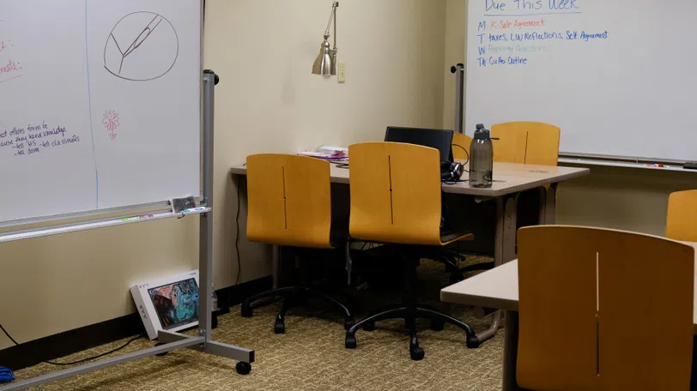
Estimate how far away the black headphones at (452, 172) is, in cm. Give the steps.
Opposite edges: (440, 170), (464, 170)
Real size ≈ 11.2 cm
Size in the image = 464 - 440 = 24 px
Focal length ≈ 870 px
Distance = focal length * real size / size in the image = 870 * 11.2 / 24 = 406.0 cm
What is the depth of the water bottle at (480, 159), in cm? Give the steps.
Opposite edges: (482, 123), (480, 188)
Real size ≈ 30.0 cm
Size in the image = sqrt((482 - 480)^2 + (188 - 123)^2) = 65 px
Distance = focal length * real size / size in the image = 870 * 30.0 / 65 = 401.5 cm
